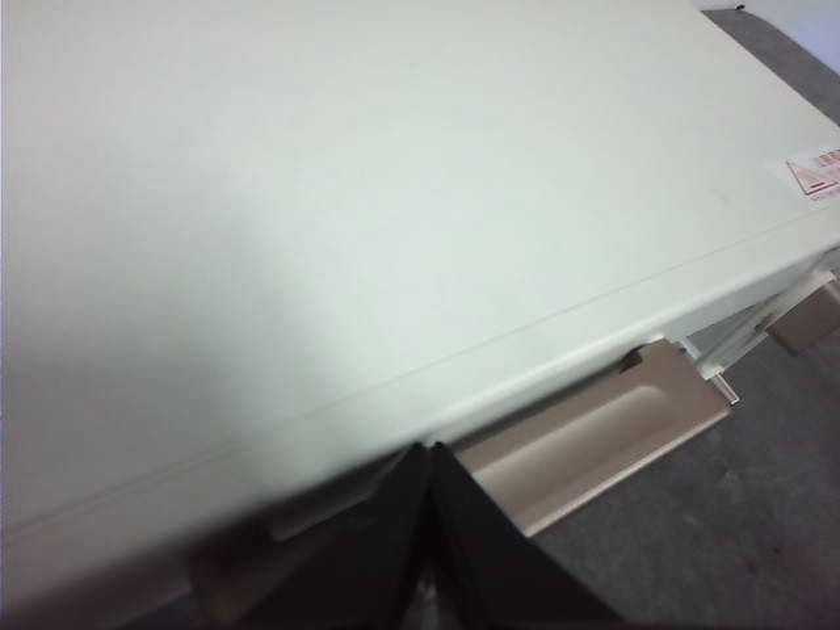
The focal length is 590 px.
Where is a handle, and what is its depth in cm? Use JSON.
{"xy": [591, 440], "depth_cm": 14.2}
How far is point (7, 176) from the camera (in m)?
0.136
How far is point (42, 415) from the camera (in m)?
0.107
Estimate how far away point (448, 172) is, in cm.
16.9
